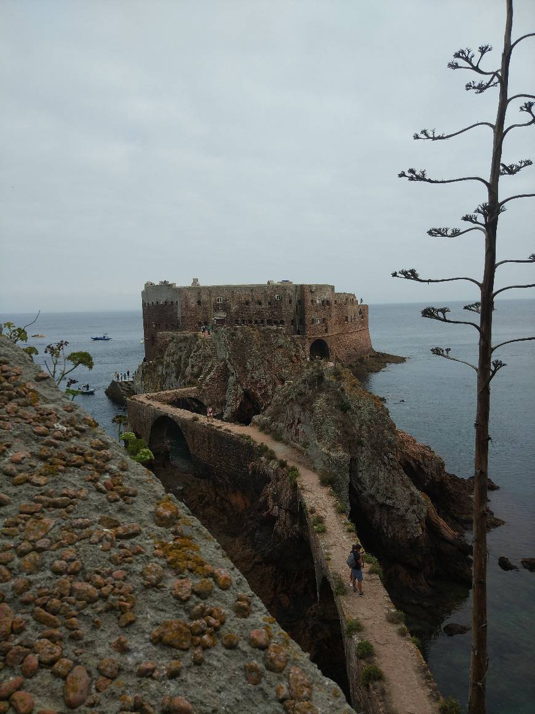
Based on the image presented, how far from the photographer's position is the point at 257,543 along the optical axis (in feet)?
81.5

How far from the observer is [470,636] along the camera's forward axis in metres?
19.7

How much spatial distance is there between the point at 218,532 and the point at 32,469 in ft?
73.1

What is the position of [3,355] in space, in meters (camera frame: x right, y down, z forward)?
(-4.55, -0.03, 8.16)

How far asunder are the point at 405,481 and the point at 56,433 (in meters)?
20.8

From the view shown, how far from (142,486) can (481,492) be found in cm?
737

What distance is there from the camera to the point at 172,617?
5711 millimetres

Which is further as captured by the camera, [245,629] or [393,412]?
[393,412]

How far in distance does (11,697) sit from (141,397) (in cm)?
3841

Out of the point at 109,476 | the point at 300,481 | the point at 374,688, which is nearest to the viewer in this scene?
the point at 109,476

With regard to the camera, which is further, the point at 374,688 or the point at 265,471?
the point at 265,471

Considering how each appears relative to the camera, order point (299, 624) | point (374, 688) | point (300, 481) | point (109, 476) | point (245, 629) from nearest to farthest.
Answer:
point (245, 629)
point (109, 476)
point (374, 688)
point (299, 624)
point (300, 481)

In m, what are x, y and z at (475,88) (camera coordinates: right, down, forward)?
(4.49, -5.80, 10.25)

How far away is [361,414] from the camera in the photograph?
25.9m

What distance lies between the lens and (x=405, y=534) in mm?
23766

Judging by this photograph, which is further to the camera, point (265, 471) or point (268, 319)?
point (268, 319)

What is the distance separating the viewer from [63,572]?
562 centimetres

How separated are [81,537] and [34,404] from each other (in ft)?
8.48

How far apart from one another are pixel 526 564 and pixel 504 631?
571 cm

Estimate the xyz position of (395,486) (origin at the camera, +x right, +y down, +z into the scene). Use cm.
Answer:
(651, 659, 2419)

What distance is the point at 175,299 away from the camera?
198 ft

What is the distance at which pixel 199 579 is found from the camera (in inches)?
246

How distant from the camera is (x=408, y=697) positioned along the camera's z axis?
452 inches
